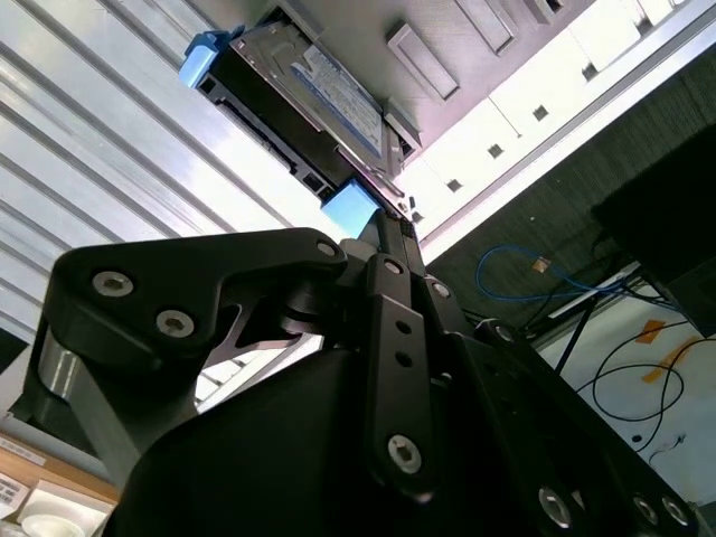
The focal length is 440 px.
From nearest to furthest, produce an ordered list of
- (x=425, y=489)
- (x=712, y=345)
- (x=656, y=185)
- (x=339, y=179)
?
1. (x=425, y=489)
2. (x=339, y=179)
3. (x=656, y=185)
4. (x=712, y=345)

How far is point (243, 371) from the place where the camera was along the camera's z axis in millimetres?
464

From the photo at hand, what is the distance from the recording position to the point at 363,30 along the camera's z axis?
284 mm

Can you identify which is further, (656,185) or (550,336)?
(550,336)

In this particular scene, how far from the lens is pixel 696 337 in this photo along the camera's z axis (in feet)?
4.302

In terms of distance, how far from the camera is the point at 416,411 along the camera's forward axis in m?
0.074

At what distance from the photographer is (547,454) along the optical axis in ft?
0.242

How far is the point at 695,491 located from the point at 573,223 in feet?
4.353

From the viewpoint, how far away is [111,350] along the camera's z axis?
0.228 ft

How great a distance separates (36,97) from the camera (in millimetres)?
321

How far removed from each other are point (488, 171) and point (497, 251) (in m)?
1.045

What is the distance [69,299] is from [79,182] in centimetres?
34.7

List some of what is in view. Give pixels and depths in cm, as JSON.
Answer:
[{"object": "disk", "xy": [324, 95], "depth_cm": 20.8}]

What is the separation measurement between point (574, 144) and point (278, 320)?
30.3 centimetres

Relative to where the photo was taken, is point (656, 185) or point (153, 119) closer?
point (153, 119)

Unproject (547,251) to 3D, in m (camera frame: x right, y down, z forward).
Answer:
(0.574, -0.045, 1.330)

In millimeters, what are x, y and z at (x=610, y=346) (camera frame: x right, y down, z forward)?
(777, 247, 1348)

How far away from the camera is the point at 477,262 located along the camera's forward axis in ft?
4.469
